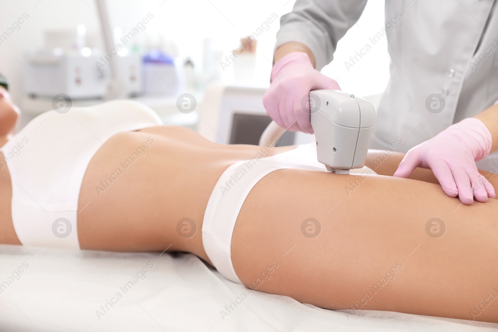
If you measured straight from the white bikini bottom at column 238, row 194 to the laser epilation handpiece at column 336, row 129 with a ruler, what would you get (inches)?
=> roughly 7.2 inches
Give the depth of the laser epilation handpiece at column 336, row 129 relative to the camera. I need it in inches.
=> It's about 32.6 inches away.
The pink latex glove at column 454, row 160: less than 10 inches from camera? (yes/no)
=> no
